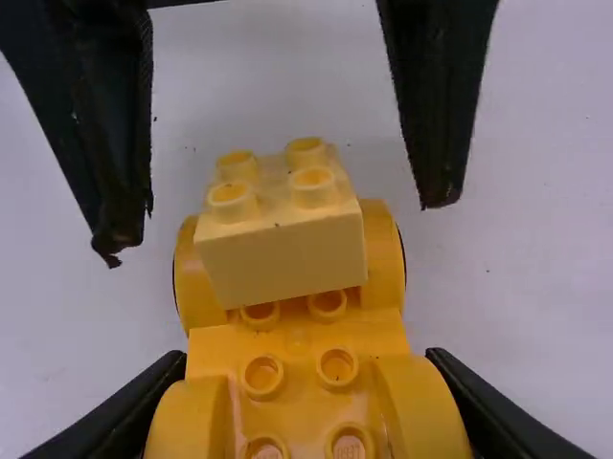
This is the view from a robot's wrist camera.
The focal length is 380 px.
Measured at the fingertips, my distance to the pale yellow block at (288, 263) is 33 mm.
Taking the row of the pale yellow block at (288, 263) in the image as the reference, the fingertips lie below it.
